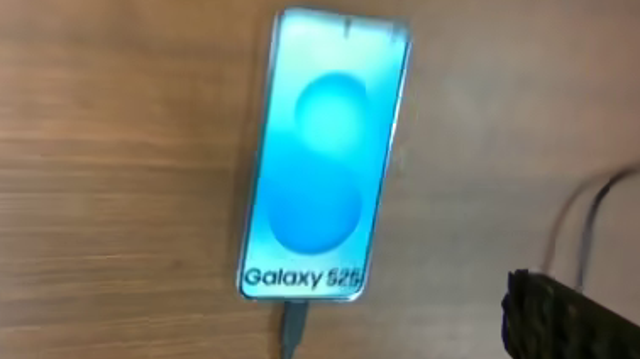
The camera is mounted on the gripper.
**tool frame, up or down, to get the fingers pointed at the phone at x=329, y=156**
down

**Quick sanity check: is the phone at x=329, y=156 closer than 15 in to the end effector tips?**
yes

